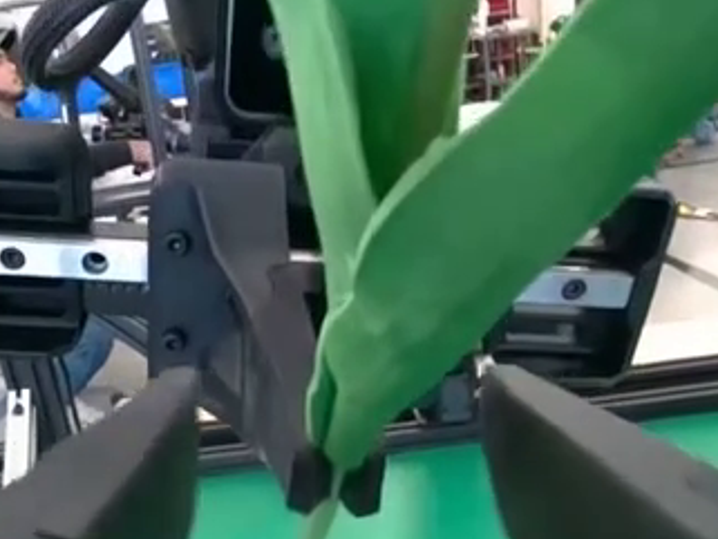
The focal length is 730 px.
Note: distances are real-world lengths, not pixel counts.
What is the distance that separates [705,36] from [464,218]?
2.7 centimetres

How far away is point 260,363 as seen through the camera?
5.27 inches

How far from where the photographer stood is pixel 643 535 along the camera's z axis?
0.239 feet

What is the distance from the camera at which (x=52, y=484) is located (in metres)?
0.066

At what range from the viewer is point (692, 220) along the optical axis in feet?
13.720

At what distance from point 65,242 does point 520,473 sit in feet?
0.379

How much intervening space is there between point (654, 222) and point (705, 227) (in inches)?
165.68

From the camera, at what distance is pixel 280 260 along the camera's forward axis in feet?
0.473

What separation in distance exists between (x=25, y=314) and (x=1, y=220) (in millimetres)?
24

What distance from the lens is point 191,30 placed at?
22.0cm

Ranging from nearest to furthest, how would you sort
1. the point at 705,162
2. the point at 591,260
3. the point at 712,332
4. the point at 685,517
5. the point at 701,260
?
1. the point at 685,517
2. the point at 591,260
3. the point at 712,332
4. the point at 701,260
5. the point at 705,162

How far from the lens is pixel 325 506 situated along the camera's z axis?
115 mm

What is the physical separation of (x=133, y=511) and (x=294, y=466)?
0.044m

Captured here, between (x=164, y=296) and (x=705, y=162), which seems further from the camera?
(x=705, y=162)

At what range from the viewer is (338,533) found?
56.4 centimetres

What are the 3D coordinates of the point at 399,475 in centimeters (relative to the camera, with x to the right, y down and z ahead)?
(3.3, 17.7, 63.3)

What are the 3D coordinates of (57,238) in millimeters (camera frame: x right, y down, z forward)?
(-71, -7, 164)

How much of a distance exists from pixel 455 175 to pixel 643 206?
12.3 centimetres

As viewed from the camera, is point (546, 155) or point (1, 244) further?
point (1, 244)

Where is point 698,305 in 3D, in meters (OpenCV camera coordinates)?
(1.320, 0.143, 3.047)

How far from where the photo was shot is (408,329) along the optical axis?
0.300 feet

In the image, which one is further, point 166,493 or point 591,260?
point 591,260

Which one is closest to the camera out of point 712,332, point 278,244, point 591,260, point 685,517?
point 685,517
